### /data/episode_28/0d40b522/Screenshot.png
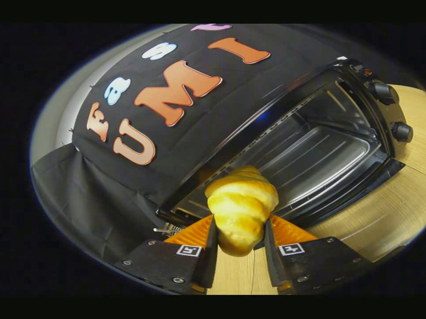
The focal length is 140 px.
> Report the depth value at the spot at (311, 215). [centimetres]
14.5
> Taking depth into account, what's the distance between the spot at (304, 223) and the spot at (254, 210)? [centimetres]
11.1
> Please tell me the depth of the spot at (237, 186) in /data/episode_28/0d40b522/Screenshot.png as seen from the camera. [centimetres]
12.7
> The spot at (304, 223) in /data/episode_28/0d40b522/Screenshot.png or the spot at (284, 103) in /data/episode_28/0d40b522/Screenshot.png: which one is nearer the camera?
spot at (284, 103) in /data/episode_28/0d40b522/Screenshot.png
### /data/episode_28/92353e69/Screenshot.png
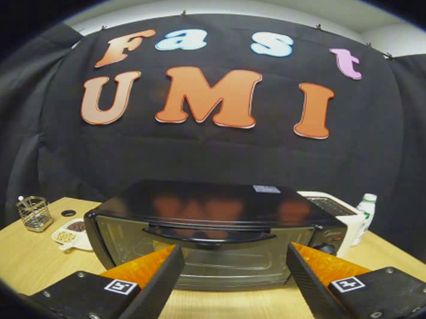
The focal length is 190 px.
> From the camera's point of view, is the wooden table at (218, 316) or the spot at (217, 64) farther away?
spot at (217, 64)
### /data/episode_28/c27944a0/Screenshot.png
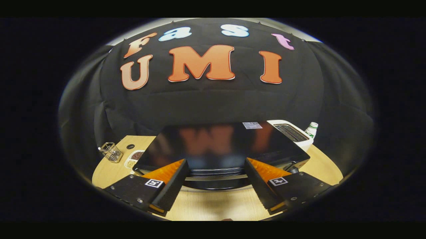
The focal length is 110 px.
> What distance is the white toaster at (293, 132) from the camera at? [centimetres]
32.6
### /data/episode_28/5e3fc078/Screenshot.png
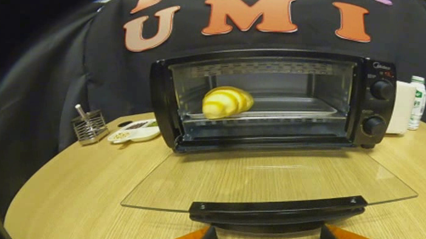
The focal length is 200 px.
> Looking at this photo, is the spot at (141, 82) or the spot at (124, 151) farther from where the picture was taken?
spot at (141, 82)
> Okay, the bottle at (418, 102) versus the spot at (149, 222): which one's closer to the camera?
spot at (149, 222)
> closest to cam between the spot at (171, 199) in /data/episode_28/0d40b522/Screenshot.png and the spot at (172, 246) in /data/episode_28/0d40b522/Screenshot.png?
spot at (172, 246) in /data/episode_28/0d40b522/Screenshot.png
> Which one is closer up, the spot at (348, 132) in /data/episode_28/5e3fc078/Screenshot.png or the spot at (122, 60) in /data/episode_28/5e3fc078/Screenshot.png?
spot at (348, 132) in /data/episode_28/5e3fc078/Screenshot.png
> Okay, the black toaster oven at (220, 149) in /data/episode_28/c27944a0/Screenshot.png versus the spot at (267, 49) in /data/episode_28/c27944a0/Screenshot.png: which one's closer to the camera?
black toaster oven at (220, 149) in /data/episode_28/c27944a0/Screenshot.png
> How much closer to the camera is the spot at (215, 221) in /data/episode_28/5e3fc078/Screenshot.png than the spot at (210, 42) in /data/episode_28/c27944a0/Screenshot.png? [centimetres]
29.3
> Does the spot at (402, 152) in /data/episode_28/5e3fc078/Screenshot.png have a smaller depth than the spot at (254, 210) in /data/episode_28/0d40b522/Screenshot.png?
no
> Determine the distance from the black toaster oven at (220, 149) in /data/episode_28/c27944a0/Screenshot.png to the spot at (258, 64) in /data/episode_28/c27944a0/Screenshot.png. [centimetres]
58.4
